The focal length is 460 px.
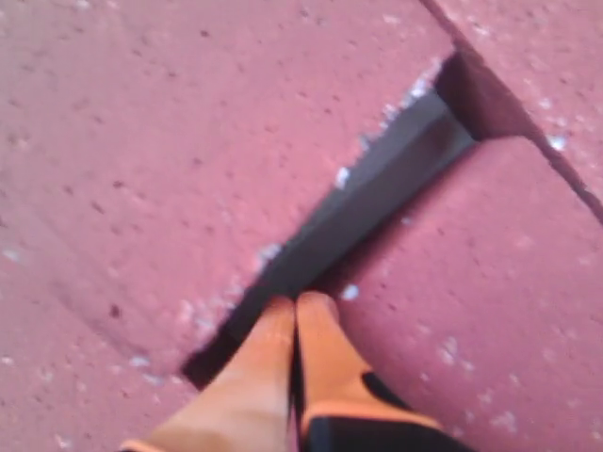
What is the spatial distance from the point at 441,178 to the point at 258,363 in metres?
0.095

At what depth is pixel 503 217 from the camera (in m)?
0.134

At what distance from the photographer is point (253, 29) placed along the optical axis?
128 millimetres

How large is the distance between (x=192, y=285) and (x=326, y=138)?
0.056 meters

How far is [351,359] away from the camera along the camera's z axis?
0.086 m

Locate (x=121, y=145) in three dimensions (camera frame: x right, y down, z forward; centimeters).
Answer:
(-4.9, -1.7, 12.9)

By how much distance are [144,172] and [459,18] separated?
0.317 feet

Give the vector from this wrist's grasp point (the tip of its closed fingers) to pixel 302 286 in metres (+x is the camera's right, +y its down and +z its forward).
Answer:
(0.002, 0.000, 0.063)

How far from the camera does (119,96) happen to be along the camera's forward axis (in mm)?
129

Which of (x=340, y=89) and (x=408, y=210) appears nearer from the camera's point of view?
(x=340, y=89)

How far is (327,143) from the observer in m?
0.130

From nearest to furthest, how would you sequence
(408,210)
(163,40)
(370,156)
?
(163,40) → (408,210) → (370,156)

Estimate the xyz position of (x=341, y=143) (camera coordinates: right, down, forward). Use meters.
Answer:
(0.012, -0.018, 0.130)

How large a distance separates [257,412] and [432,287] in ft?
0.270

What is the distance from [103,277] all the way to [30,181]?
0.033 metres

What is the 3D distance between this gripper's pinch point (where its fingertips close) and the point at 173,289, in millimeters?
38

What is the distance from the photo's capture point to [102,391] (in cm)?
13.7

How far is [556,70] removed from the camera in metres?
0.129

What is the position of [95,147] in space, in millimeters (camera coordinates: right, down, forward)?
(-56, -16, 129)

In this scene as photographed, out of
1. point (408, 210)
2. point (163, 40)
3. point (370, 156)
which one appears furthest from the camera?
point (370, 156)

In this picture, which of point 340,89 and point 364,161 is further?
point 364,161

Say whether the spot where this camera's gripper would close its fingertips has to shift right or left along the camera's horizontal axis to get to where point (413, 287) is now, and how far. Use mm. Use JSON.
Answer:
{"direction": "right", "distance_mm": 34}

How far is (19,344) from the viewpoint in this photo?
0.137 m

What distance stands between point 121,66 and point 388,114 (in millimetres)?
75

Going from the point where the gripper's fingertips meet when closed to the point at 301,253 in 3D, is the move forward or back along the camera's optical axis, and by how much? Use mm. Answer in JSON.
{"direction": "forward", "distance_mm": 63}

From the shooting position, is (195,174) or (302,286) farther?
(302,286)

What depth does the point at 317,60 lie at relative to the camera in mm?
129
